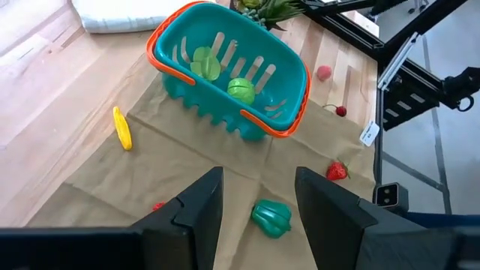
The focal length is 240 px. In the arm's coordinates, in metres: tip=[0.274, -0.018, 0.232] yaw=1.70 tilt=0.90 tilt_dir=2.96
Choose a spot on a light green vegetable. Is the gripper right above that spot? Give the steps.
Light green vegetable: pixel (241, 90)
Going straight down, the gripper lands at: (182, 236)
Gap right in the picture ≈ 0.064 m
Gap up in the picture ≈ 0.225 m
Picture right, in the arm's axes = (cos(yaw), sin(yaw)) = (cos(1.70), sin(1.70)) = (-0.129, 0.992)
Picture up, in the arm's axes = (-sin(yaw), cos(yaw)) = (-0.992, -0.129)
Move = gap right × picture right + gap up × picture up = 0.064 × (-0.129, 0.992) + 0.225 × (-0.992, -0.129) = (-0.231, 0.034) m
Goal = tip + move = (0.274, -0.018) + (-0.231, 0.034) = (0.043, 0.016) m
Length of the move = √((-0.231)² + 0.034²) = 0.233 m
Lined up (within 0.02 m)? 0.233 ≥ 0.02, so no
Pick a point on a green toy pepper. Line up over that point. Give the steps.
Green toy pepper: pixel (271, 212)
Going straight down, the gripper lands at: (182, 236)
Gap right in the picture ≈ 0.115 m
Gap up in the picture ≈ 0.034 m
Picture right, in the arm's axes = (cos(yaw), sin(yaw)) = (cos(1.70), sin(1.70)) = (-0.129, 0.992)
Picture up, in the arm's axes = (-sin(yaw), cos(yaw)) = (-0.992, -0.129)
Move = gap right × picture right + gap up × picture up = 0.115 × (-0.129, 0.992) + 0.034 × (-0.992, -0.129) = (-0.049, 0.110) m
Goal = tip + move = (0.274, -0.018) + (-0.049, 0.110) = (0.225, 0.092) m
Length of the move = √((-0.049)² + 0.110²) = 0.120 m
Lined up already (within 0.02 m)? 0.120 ≥ 0.02, so no
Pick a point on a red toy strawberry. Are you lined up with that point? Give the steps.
Red toy strawberry: pixel (337, 171)
Going straight down, the gripper lands at: (182, 236)
Gap right in the picture ≈ 0.255 m
Gap up in the picture ≈ 0.115 m
Picture right, in the arm's axes = (cos(yaw), sin(yaw)) = (cos(1.70), sin(1.70)) = (-0.129, 0.992)
Picture up, in the arm's axes = (-sin(yaw), cos(yaw)) = (-0.992, -0.129)
Move = gap right × picture right + gap up × picture up = 0.255 × (-0.129, 0.992) + 0.115 × (-0.992, -0.129) = (-0.147, 0.238) m
Goal = tip + move = (0.274, -0.018) + (-0.147, 0.238) = (0.127, 0.220) m
Length of the move = √((-0.147)² + 0.238²) = 0.280 m
Lined up (within 0.02 m)? 0.280 ≥ 0.02, so no
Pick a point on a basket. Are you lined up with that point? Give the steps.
Basket: pixel (256, 57)
Going straight down, the gripper lands at: (182, 236)
Gap right in the picture ≈ 0.086 m
Gap up in the picture ≈ 0.292 m
Picture right, in the arm's axes = (cos(yaw), sin(yaw)) = (cos(1.70), sin(1.70)) = (-0.129, 0.992)
Picture up, in the arm's axes = (-sin(yaw), cos(yaw)) = (-0.992, -0.129)
Move = gap right × picture right + gap up × picture up = 0.086 × (-0.129, 0.992) + 0.292 × (-0.992, -0.129) = (-0.301, 0.048) m
Goal = tip + move = (0.274, -0.018) + (-0.301, 0.048) = (-0.027, 0.030) m
Length of the move = √((-0.301)² + 0.048²) = 0.305 m
Lined up (within 0.02 m)? 0.305 ≥ 0.02, so no
